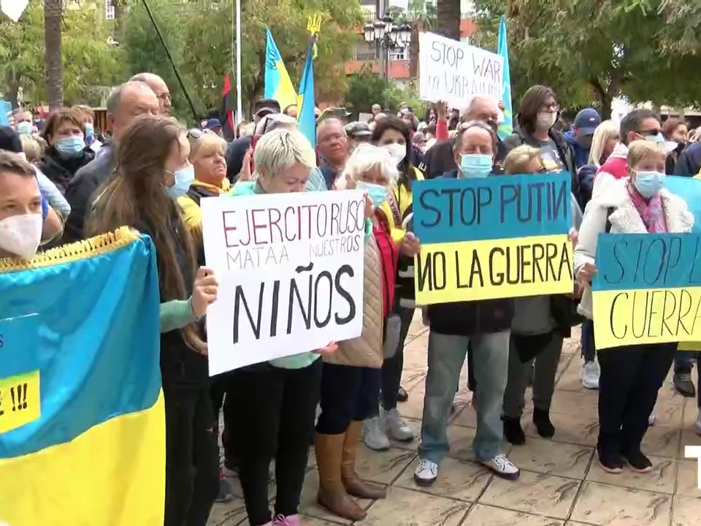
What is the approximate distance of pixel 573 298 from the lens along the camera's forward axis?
4.91 meters

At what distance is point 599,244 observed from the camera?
4.38m

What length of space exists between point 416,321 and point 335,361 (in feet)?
15.8

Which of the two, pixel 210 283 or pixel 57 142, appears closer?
pixel 210 283

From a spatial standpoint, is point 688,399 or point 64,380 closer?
point 64,380

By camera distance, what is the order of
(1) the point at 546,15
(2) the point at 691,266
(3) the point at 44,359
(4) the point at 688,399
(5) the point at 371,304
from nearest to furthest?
(3) the point at 44,359, (5) the point at 371,304, (2) the point at 691,266, (4) the point at 688,399, (1) the point at 546,15

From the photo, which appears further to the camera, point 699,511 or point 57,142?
point 57,142

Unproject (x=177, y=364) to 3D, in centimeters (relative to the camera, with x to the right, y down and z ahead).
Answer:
(-65, 38, 308)

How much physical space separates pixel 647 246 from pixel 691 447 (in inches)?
55.2

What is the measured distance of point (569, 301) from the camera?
4940 millimetres

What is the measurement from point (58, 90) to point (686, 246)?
17.1 meters

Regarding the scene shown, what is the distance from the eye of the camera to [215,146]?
4189 millimetres

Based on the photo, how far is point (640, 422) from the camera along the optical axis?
4.67m

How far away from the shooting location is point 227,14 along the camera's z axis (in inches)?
1408

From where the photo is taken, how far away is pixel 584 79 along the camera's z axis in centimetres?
1989

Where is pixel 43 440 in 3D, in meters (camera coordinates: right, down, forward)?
(-0.95, 0.55, 2.55)

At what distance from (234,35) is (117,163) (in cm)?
3293

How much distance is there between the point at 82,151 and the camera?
5503mm

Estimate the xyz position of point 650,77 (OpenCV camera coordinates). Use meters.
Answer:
(7.04, -4.36, 18.98)

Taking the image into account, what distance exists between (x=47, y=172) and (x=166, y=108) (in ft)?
3.15

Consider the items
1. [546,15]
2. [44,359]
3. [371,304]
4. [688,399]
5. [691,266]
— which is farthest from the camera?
[546,15]

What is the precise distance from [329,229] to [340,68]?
36.5 meters

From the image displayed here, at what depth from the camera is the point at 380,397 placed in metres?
5.22
